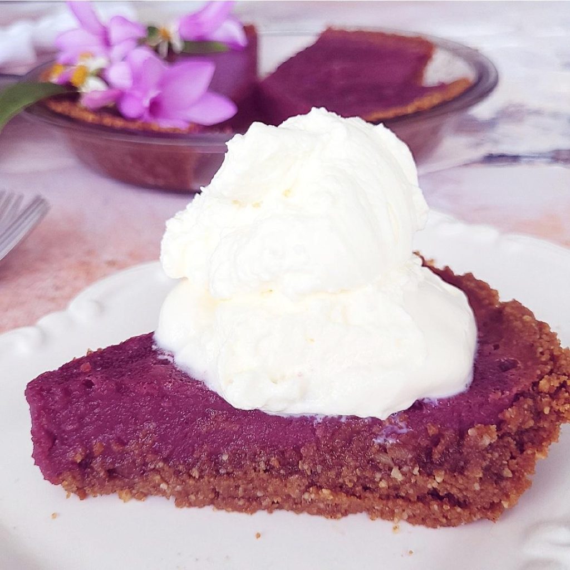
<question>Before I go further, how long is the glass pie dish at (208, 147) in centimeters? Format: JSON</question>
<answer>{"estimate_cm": 20.7}</answer>
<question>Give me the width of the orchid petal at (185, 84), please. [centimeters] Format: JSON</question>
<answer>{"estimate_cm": 2.0}</answer>
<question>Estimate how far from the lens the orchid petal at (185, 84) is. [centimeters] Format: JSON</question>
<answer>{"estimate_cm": 49.9}</answer>
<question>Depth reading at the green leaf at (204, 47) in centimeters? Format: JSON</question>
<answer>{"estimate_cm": 56.3}</answer>
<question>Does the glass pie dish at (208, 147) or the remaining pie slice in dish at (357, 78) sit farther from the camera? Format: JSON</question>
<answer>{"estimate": "remaining pie slice in dish"}</answer>
